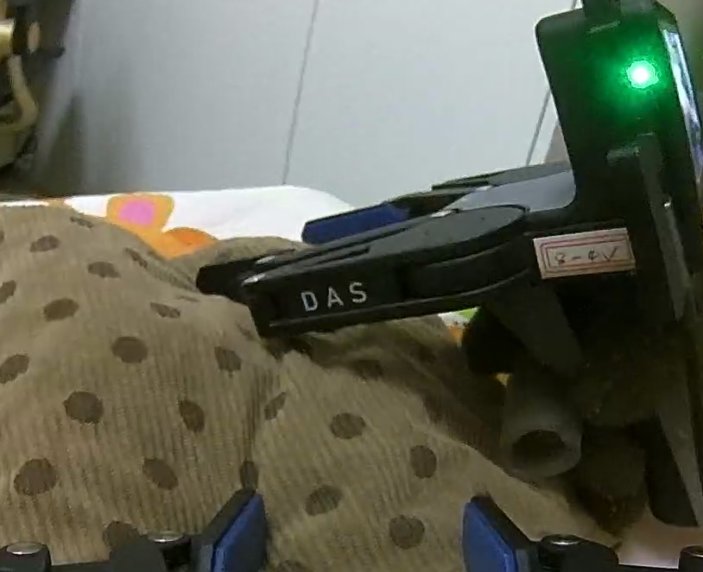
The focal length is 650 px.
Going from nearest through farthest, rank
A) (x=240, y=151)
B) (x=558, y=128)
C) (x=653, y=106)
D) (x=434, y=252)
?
(x=653, y=106) < (x=434, y=252) < (x=558, y=128) < (x=240, y=151)

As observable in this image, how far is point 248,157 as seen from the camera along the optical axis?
103.3cm

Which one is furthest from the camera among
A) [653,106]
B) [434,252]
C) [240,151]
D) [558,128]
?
[240,151]

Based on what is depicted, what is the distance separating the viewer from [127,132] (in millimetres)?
1273

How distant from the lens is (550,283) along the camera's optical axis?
0.174m

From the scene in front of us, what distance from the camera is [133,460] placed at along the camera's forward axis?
131 millimetres

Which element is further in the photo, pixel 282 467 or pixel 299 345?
pixel 299 345

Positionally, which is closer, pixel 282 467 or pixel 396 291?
pixel 282 467

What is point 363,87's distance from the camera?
840 millimetres

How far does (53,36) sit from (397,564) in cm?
158.9

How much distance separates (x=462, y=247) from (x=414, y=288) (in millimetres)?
17

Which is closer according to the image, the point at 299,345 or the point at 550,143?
the point at 299,345

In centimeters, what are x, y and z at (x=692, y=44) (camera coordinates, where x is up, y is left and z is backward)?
(42.1, -56.7, -93.2)

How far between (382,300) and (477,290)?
0.026m

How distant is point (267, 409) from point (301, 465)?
0.020m

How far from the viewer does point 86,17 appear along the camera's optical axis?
4.240 ft

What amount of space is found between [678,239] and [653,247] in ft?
0.037

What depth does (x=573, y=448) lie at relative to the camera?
181 mm

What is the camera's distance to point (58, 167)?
153.0cm

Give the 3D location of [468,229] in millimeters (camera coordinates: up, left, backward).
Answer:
(16, -32, -174)

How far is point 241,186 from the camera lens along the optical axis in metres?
1.060

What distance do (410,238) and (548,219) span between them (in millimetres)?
39

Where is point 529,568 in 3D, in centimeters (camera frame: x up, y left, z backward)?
(-4.5, -2.9, -9.5)
